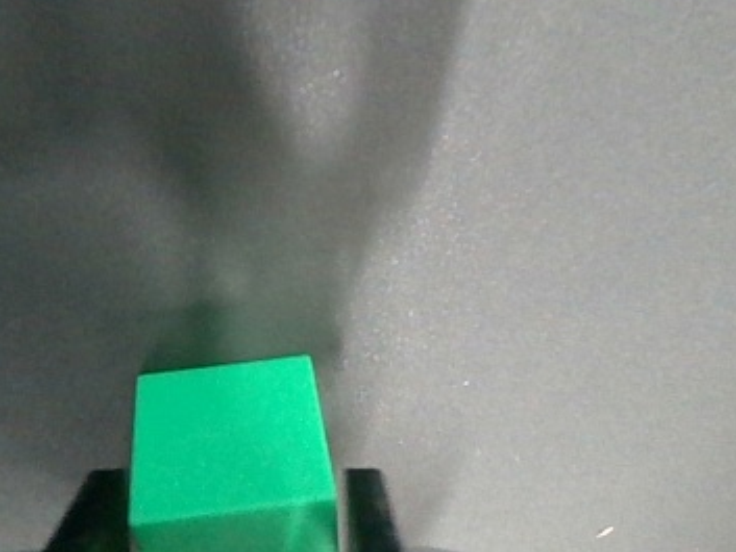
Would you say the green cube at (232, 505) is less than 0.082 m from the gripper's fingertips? Yes.
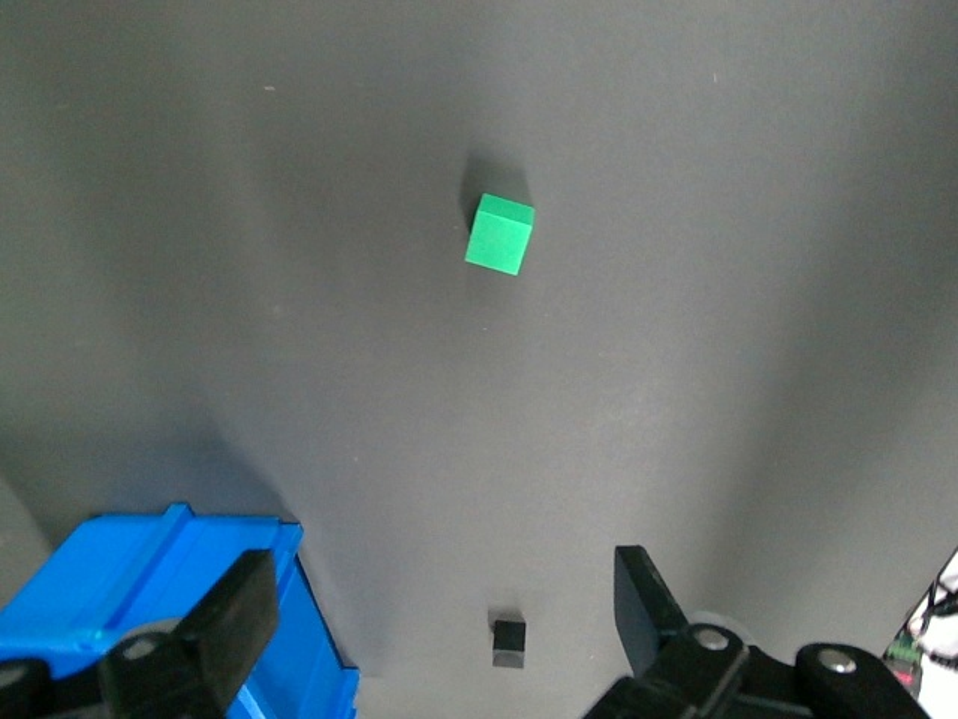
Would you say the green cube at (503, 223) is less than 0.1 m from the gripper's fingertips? No.
